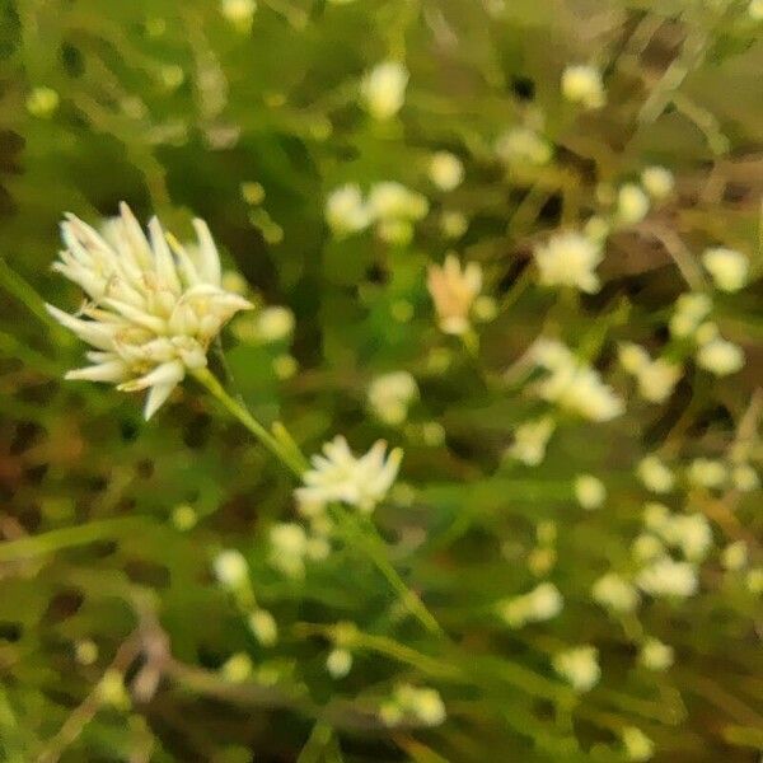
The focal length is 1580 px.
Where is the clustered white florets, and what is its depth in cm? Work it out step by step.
Pixel: (144, 303)
Opposite edges: (73, 216), (182, 379)
Apparent span = √((182 - 73)² + (379 - 216)²) = 196 px
Physical span ≈ 1.2 cm
Depth = focal length × physical span / apparent span = 1580 × 1.2 / 196 = 9.7 cm
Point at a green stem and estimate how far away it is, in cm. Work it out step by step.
Pixel: (384, 565)
Opposite edges: (337, 506), (441, 636)
Apparent span = √((441 - 337)² + (636 - 506)²) = 166 px
Physical span ≈ 1.1 cm
Depth = focal length × physical span / apparent span = 1580 × 1.1 / 166 = 10.5 cm
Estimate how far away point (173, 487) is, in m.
0.117
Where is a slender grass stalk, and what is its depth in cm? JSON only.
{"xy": [252, 422], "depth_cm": 9.8}
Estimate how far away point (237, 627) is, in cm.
11.6
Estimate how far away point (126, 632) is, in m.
0.118
